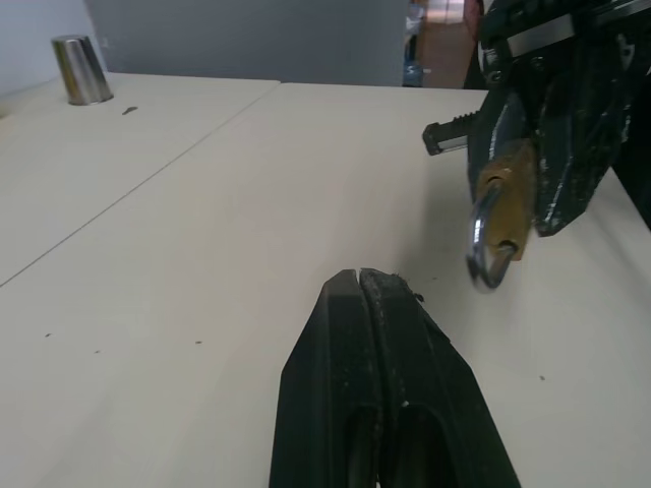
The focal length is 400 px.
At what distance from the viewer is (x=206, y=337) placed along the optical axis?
19.7 centimetres

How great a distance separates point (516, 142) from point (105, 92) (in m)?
0.53

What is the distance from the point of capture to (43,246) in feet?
0.86

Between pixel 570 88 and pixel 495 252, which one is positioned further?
pixel 570 88

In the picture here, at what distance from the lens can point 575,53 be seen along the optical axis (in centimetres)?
11.9

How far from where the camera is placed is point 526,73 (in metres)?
0.13

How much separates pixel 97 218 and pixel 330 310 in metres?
0.28

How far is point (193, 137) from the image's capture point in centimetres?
39.9

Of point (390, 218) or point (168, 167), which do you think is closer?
point (390, 218)

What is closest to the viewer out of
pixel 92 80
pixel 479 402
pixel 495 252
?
pixel 479 402

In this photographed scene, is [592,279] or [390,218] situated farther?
[390,218]

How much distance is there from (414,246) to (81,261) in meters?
0.21

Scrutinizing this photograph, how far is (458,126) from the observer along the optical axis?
0.550 ft

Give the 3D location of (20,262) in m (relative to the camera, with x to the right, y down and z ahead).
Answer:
(-0.192, 0.010, 0.250)

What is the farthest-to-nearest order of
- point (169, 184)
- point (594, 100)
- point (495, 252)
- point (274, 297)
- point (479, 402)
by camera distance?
1. point (169, 184)
2. point (274, 297)
3. point (594, 100)
4. point (495, 252)
5. point (479, 402)

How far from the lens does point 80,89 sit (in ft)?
1.56

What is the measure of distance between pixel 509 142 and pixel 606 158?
26mm

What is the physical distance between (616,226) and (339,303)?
10.63 inches

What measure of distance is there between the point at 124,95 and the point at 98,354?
17.88 inches

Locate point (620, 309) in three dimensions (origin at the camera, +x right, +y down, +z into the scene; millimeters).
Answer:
(154, 33, 206)

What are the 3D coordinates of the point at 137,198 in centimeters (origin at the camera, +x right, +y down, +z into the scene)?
(-14.6, -3.7, 31.0)

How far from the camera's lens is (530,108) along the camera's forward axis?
0.13 m

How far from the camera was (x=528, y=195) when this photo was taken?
0.10 metres
